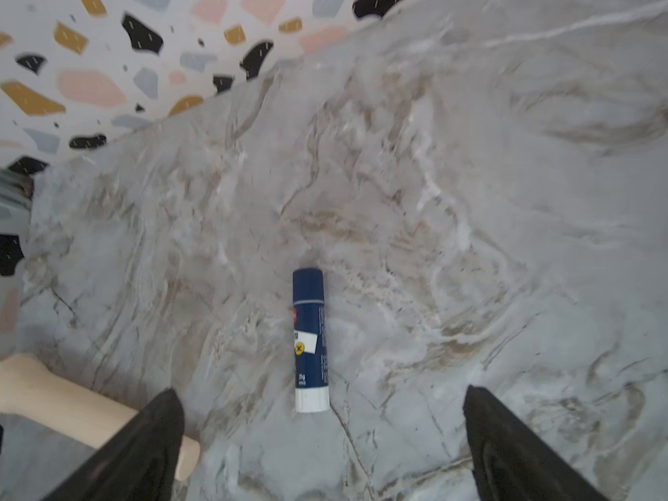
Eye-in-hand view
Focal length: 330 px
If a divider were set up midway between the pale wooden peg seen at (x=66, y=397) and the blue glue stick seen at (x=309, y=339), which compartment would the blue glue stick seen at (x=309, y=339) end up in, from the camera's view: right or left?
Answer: Right
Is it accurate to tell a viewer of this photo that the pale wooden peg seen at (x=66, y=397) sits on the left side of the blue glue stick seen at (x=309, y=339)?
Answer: Yes
